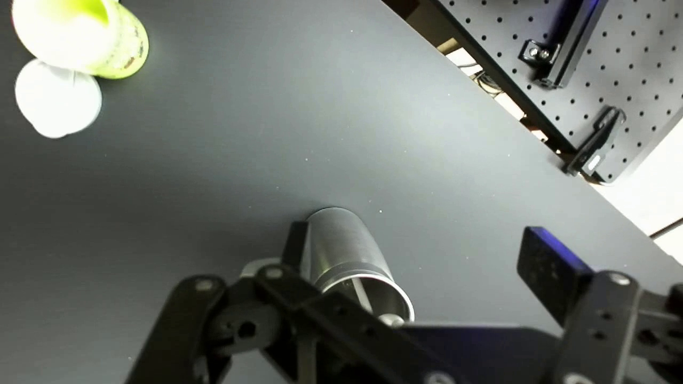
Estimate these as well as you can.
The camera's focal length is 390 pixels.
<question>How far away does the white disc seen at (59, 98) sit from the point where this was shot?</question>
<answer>44.6 cm</answer>
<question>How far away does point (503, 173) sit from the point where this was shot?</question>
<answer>54.0 cm</answer>
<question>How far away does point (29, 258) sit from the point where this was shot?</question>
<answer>48.3 cm</answer>
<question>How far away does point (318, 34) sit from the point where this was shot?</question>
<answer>48.0 cm</answer>
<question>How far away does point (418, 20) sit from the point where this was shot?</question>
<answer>54.1 cm</answer>
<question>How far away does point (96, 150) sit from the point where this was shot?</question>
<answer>47.1 cm</answer>
